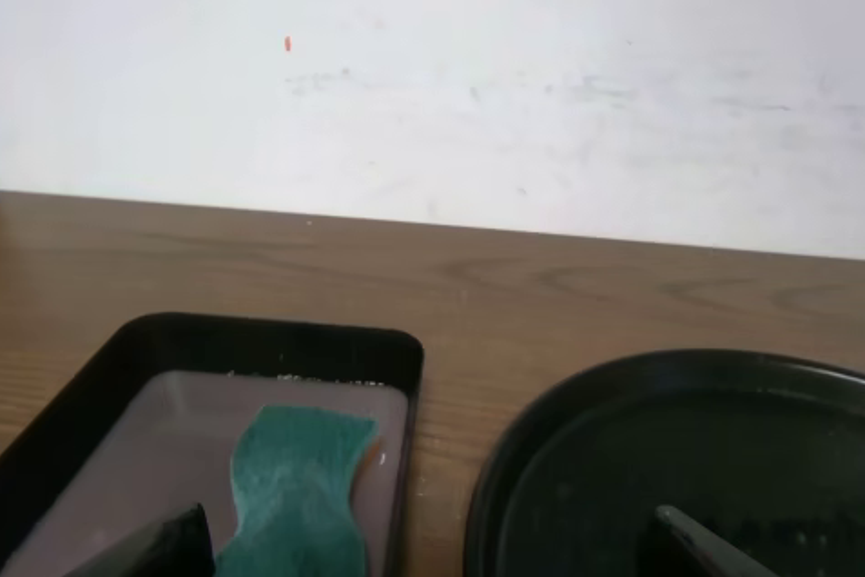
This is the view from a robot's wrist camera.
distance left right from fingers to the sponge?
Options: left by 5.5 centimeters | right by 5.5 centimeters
left by 5.5 centimeters
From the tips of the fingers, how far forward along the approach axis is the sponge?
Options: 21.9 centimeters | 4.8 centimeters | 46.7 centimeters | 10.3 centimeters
10.3 centimeters
